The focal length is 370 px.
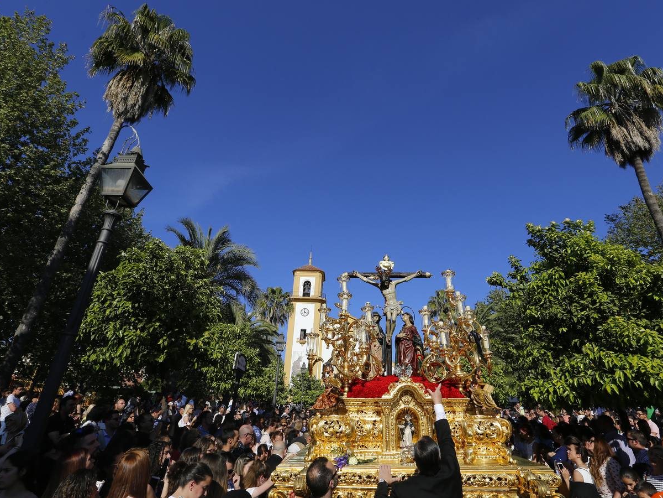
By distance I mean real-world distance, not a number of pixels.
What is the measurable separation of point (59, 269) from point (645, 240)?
1302 inches

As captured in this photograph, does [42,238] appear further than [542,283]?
Yes

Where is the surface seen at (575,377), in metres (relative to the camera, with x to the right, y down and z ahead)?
(6.70, 3.53, 10.15)

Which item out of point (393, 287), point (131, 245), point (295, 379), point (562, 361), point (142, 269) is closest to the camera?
point (393, 287)

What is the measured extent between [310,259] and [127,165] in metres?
57.3

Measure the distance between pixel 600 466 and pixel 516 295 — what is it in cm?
764

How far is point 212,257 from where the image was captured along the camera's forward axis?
21.8 metres

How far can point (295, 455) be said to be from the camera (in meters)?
6.99

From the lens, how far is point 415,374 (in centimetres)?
822

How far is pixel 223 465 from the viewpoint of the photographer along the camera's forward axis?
170 inches

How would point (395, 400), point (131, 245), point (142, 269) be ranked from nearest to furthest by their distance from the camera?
point (395, 400) → point (142, 269) → point (131, 245)

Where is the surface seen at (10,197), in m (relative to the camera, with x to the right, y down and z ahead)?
(-12.43, -1.99, 14.57)

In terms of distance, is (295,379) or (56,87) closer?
(56,87)

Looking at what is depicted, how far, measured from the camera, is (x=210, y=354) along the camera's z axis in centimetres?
1511

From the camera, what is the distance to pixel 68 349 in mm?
4069

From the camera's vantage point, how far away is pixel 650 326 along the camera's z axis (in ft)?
34.9

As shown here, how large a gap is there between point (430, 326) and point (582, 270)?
25.5 feet

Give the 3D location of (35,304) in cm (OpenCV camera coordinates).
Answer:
(-950, 177, 1205)

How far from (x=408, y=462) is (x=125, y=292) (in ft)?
40.2

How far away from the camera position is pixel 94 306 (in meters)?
14.0

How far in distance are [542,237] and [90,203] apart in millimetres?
19430

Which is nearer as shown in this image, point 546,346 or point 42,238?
point 546,346

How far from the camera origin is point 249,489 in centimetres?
516
